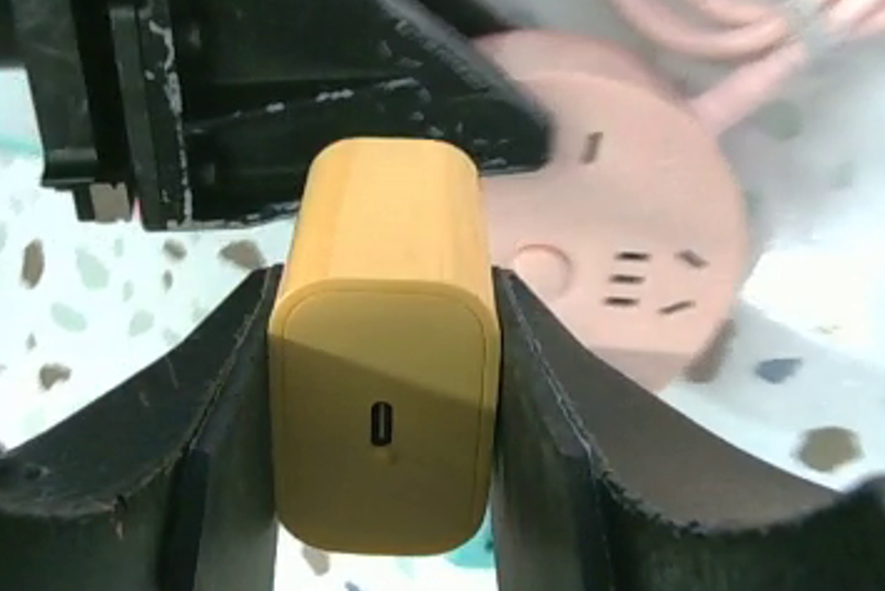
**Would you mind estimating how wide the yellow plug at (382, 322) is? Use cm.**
2.6 cm

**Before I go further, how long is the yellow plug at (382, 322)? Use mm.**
57 mm

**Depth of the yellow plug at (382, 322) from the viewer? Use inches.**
4.4 in

